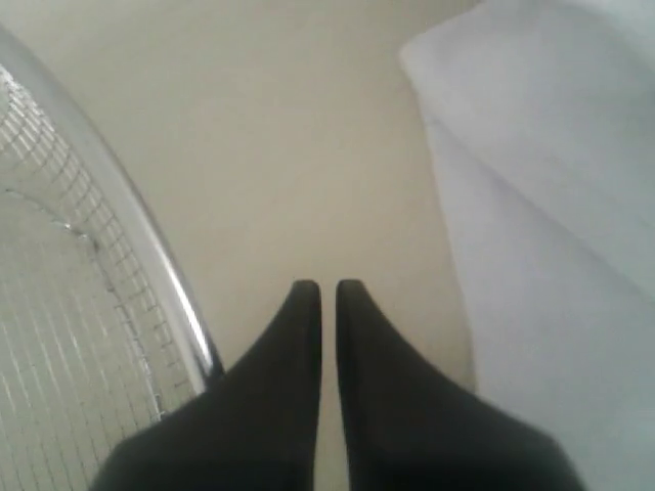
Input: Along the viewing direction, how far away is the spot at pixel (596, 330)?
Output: 15.0 cm.
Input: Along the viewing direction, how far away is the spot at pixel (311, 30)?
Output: 18.6 cm.
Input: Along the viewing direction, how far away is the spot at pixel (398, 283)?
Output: 16.4 cm.
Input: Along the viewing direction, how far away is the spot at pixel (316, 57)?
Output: 18.3 cm.
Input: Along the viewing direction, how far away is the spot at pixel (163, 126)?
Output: 18.8 cm.
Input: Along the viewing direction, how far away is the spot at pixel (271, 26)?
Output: 18.9 cm.
